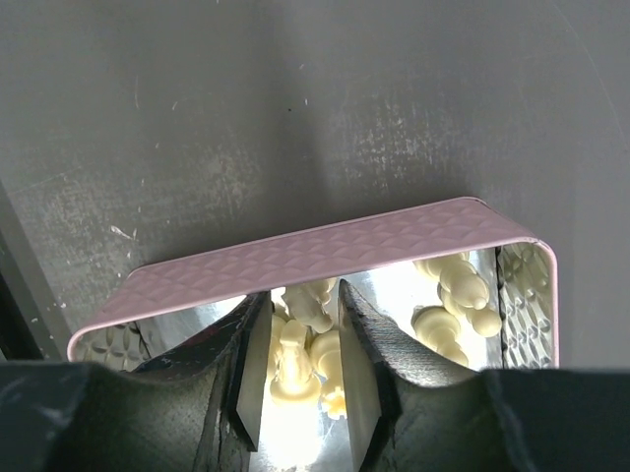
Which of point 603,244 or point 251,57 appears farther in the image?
point 603,244

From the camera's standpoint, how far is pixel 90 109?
6.01 inches

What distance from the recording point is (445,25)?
0.146 m

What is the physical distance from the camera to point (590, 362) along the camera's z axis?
20.1 cm

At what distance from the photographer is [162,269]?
0.537ft

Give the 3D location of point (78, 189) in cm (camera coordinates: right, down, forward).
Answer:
(-10.1, -2.1, 16.3)

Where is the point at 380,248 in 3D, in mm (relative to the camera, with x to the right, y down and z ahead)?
(23, 3, 137)

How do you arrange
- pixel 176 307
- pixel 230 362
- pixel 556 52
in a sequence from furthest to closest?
pixel 556 52, pixel 176 307, pixel 230 362

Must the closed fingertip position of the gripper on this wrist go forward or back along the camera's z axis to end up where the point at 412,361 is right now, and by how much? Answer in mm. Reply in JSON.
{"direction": "back", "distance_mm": 70}

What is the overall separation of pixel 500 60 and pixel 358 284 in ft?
0.359

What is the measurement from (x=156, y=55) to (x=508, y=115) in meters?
0.143

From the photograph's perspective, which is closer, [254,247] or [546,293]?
[546,293]

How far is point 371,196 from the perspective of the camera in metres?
0.168

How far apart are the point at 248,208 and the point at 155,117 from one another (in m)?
0.052

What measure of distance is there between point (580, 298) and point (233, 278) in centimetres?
16.7

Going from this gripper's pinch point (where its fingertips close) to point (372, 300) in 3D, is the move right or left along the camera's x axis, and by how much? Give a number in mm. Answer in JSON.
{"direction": "right", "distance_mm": 31}

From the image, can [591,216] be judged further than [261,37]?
Yes

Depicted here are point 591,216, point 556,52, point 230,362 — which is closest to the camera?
point 230,362

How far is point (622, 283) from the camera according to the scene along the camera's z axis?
185 mm

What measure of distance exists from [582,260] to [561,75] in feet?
0.279

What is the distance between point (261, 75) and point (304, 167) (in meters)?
0.040

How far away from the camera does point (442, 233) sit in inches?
5.38

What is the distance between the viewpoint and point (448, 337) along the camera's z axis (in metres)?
0.167

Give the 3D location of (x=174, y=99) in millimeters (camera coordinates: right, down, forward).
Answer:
(-56, -56, 153)

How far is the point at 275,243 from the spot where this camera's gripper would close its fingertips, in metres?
0.028

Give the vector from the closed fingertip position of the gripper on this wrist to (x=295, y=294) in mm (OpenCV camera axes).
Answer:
(-4, 1, 0)

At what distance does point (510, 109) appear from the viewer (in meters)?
0.157
